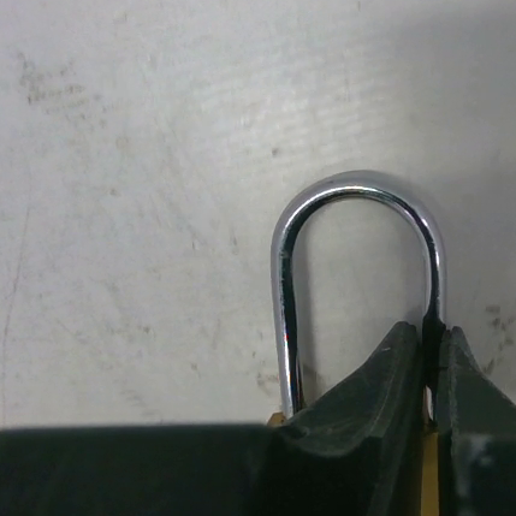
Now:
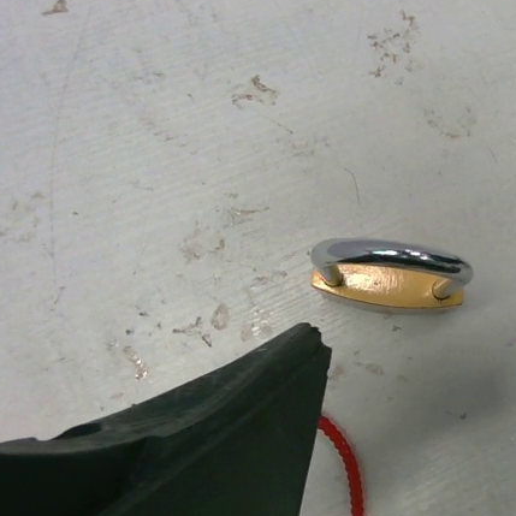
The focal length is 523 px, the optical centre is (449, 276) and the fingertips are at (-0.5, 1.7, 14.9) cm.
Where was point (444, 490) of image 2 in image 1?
out of view
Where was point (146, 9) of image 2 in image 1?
[120, 216]
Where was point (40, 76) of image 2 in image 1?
out of view
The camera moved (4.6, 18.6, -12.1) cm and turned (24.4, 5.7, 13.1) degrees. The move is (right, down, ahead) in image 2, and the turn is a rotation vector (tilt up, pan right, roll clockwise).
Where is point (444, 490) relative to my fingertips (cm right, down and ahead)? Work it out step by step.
In image 1: out of view, so can't triangulate
Depth by eye: about 23.1 cm
Right of the camera = (x - centre x) * depth / focal length = (444 - 449) * 23.1 / 523 = -0.2 cm
Down from the camera = (y - centre y) * depth / focal length = (490 - 276) * 23.1 / 523 = 9.5 cm
Offset = (right, down, depth) - fingertips = (-0.2, 9.5, 23.1) - (-0.5, 1.7, 14.9) = (0.3, 7.8, 8.2) cm
If I closed now, would that point be between the fingertips? no
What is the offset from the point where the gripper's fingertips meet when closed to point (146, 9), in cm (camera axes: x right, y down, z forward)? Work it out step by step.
In image 1: (120, 216)
Lens distortion: small
Corrected for the turn = (120, 216) rotated by (-24.4, -5.7, -13.1) degrees = (33, 545)
Parallax in y = 545 - 9 = 536 px
Pixels from centre = 545 - 276 = 269 px
Depth = (focal length * move down - pixels from centre * move ahead) / parallax = (523 * 18.6 - 269 * (-12.1)) / 536 = (9727.8 - (-3254.9)) / 536 = 12982.7 / 536 = 24.2 cm
Right of the camera: about -14.2 cm
Down from the camera: about -12.5 cm
Offset = (right, down, depth) - fingertips = (-14.2, -12.5, 24.2) - (-0.5, 1.7, 14.9) = (-13.7, -14.2, 9.3) cm
If I closed now, would that point be between the fingertips? no
